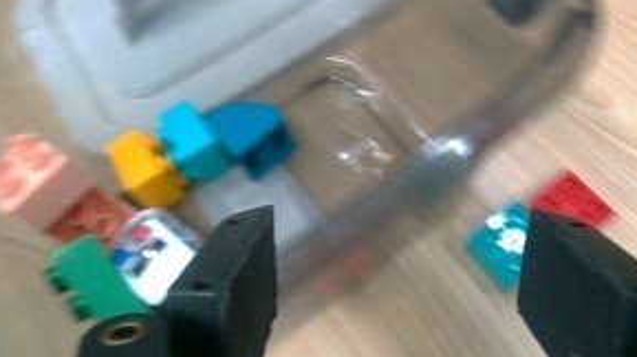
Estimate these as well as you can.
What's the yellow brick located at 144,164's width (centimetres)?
~2.6cm

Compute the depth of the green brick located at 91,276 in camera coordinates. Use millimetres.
~205mm

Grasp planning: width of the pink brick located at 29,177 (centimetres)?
~3.7cm

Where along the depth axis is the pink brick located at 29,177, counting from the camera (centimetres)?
~20.3cm

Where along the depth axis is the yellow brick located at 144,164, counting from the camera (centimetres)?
~23.9cm

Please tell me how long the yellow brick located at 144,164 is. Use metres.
~0.042m

